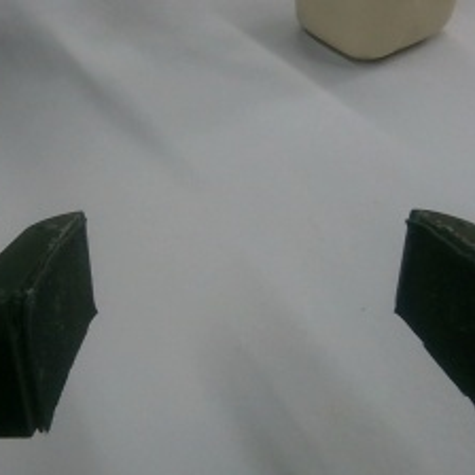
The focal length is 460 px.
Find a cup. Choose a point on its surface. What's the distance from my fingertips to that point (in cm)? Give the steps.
Where the fingertips would meet: pixel (249, 281), depth: about 11.2 cm
Cup: pixel (374, 24), depth: about 26.4 cm
Forward = object depth - fingertip depth = 26.4 - 11.2 = 15.2 cm
Right of the fingertips: about 8.4 cm
Down from the fingertips: about -13.9 cm
Total distance = sqrt(forward^2 + right^2 + down^2) = sqrt(15.2^2 + 8.4^2 + (-13.9)^2) = 22.2 cm
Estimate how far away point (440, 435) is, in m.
0.15
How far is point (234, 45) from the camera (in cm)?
32.0
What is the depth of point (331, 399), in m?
0.17
